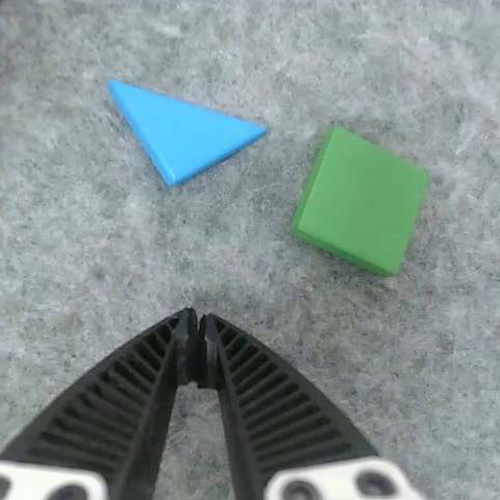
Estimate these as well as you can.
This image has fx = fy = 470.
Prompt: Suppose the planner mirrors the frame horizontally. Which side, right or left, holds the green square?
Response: Left.

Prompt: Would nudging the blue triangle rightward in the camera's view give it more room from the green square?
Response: No.

